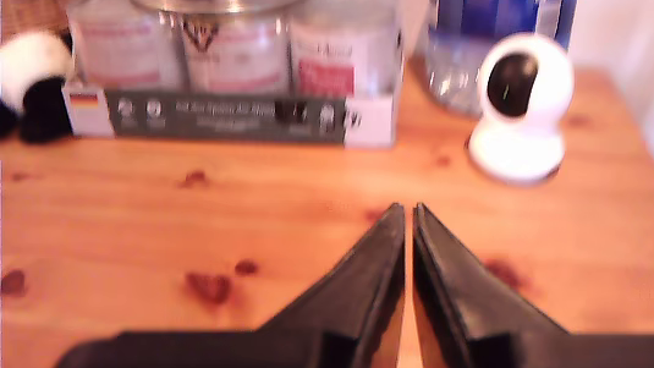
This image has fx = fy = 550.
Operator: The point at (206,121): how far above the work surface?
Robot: about 2.4 cm
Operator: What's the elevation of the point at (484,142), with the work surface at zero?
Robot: about 2.6 cm
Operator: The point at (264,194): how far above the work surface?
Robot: about 0.0 cm
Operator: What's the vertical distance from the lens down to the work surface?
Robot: about 27.7 cm
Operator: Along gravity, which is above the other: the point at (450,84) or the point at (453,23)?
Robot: the point at (453,23)
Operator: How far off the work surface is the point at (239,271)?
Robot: about 0.0 cm
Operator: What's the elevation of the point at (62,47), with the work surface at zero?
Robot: about 6.7 cm
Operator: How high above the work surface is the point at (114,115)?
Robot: about 2.7 cm
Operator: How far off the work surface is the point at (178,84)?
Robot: about 5.0 cm
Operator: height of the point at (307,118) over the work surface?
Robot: about 3.3 cm
